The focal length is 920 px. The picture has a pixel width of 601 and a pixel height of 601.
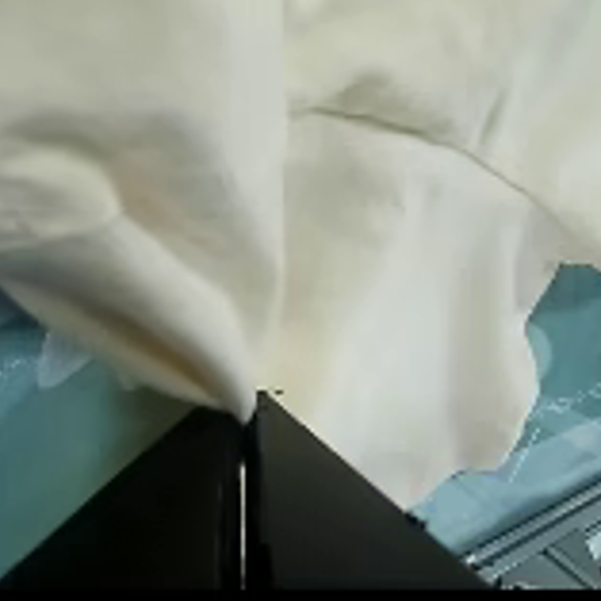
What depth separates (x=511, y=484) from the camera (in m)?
0.376

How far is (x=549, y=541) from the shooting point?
423mm

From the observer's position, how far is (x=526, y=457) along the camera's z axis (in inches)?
14.61

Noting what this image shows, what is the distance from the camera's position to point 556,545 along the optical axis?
424 millimetres

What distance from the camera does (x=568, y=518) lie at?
443mm

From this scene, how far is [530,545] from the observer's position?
414 mm

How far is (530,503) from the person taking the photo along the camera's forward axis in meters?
0.409
